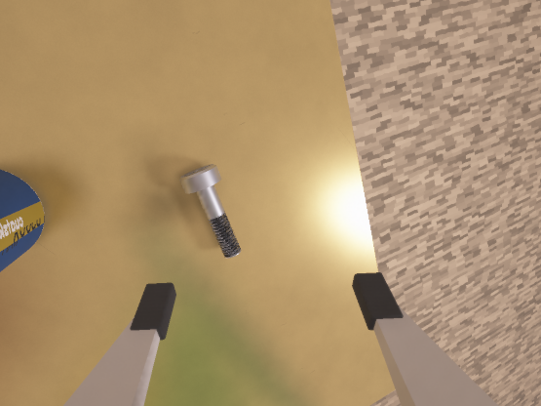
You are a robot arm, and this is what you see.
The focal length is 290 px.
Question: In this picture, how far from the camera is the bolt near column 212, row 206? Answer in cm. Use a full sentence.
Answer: The bolt near column 212, row 206 appears at a camera distance of 22.5 cm.

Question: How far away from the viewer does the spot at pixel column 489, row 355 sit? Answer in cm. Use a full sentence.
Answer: The spot at pixel column 489, row 355 lies at roughly 196.2 cm from the camera.

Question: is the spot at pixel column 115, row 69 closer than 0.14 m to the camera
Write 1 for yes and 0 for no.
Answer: 0

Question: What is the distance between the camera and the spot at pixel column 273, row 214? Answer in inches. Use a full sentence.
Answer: Looking through the camera, the spot at pixel column 273, row 214 is about 10.7 in away.

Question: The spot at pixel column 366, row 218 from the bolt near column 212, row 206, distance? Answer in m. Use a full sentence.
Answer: As the crow flies, the spot at pixel column 366, row 218 to the bolt near column 212, row 206 is 0.170 m.

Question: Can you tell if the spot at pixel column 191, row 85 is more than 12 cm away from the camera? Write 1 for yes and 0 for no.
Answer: 1

